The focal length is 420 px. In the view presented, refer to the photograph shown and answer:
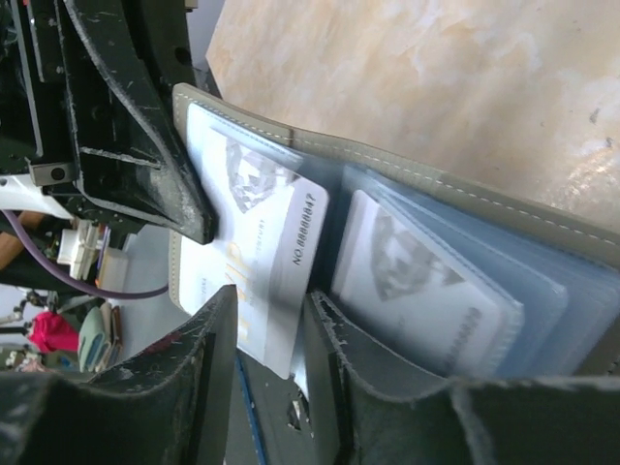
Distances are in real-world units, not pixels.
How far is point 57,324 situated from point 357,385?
2.935 m

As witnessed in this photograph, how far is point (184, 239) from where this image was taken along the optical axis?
171 millimetres

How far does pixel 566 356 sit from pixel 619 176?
7.5 centimetres

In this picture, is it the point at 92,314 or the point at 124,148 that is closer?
the point at 124,148

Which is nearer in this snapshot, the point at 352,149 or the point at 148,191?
the point at 352,149

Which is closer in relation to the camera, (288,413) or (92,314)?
(288,413)

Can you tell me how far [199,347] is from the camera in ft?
0.284

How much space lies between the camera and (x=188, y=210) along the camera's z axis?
0.496ft

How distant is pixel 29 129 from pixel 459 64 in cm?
25.9

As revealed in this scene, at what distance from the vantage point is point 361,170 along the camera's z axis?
0.117 meters

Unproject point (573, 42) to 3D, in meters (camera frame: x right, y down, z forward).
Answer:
(0.100, -0.072, 0.165)

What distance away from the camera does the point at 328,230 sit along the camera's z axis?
0.126 meters

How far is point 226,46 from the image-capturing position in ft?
1.710

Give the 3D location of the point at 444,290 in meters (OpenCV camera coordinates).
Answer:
(0.033, 0.014, 0.107)

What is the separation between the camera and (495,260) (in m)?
0.104

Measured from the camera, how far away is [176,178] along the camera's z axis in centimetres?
15.1

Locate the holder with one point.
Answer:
[548,233]

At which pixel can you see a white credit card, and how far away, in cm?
(267,243), 13.6 cm

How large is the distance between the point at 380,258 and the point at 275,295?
0.043 meters
